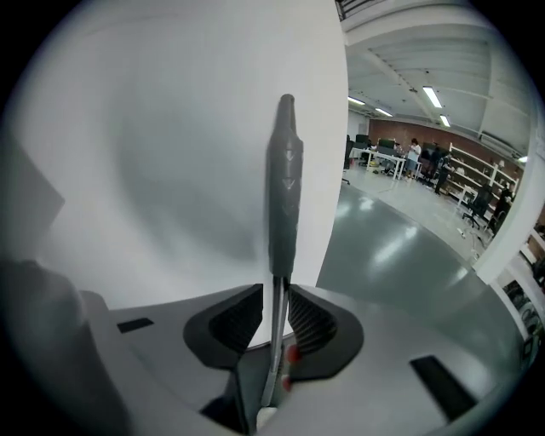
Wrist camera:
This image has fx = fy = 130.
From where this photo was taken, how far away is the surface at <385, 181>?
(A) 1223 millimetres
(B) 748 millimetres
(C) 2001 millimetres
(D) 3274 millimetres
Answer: D
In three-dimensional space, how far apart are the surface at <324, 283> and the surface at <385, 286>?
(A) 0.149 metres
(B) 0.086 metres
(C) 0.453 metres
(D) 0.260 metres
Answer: C
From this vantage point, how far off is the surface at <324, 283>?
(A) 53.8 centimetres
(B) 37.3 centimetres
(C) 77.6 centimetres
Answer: C
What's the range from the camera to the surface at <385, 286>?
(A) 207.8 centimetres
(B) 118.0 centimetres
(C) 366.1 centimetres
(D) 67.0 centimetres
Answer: D
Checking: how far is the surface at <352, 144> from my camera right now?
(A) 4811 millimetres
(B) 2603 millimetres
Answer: B
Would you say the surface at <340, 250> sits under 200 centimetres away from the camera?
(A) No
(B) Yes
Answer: B
